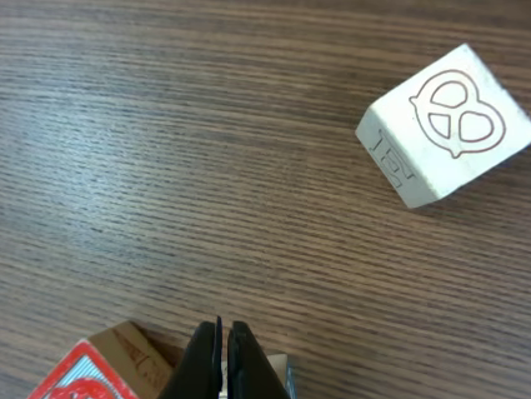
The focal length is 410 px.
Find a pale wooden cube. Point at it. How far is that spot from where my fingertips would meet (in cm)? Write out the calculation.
Where the fingertips would meet: pixel (222, 340), depth ≈ 9.5 cm
Pale wooden cube: pixel (442, 129), depth ≈ 10.3 cm
Ahead = object depth - fingertip depth = 10.3 - 9.5 = 0.8 cm
Right of the fingertips ≈ 5.6 cm
Down from the fingertips ≈ -5.1 cm
Total distance = √(ahead² + right² + down²) = √(0.8² + 5.6² + (-5.1)²) = 7.6 cm
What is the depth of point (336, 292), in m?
0.132
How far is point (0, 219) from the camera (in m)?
0.159
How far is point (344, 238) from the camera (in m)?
0.134
